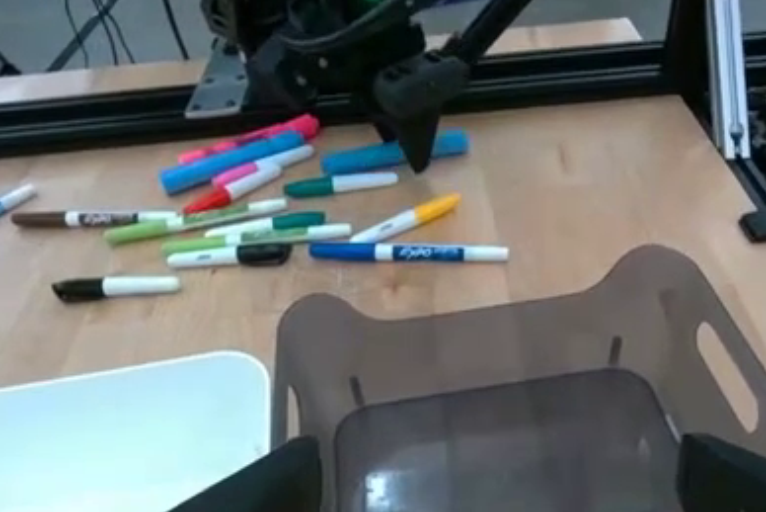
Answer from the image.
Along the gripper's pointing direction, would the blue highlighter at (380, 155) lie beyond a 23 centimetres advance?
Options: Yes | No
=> Yes
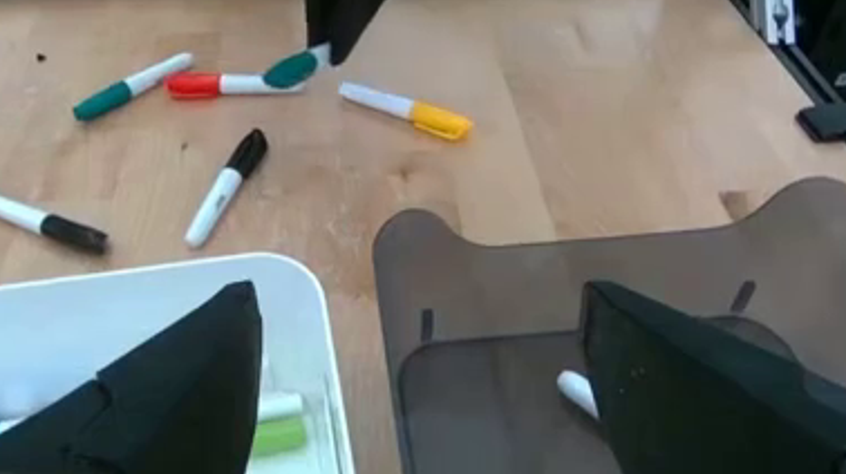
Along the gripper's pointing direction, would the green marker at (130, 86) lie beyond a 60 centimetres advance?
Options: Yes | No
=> No
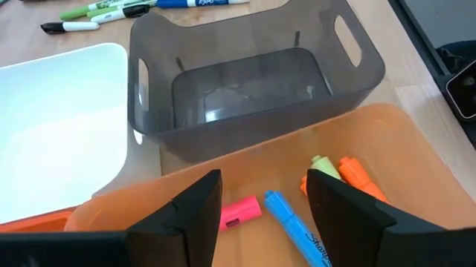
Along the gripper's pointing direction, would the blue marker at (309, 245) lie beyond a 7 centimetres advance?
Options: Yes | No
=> No
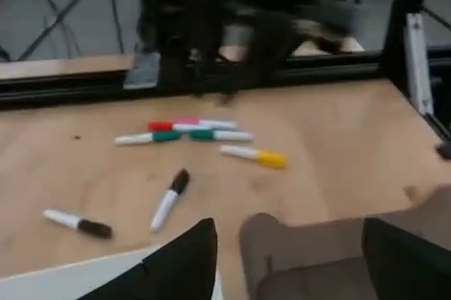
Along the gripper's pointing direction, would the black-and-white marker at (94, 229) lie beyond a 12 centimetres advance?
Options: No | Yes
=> Yes
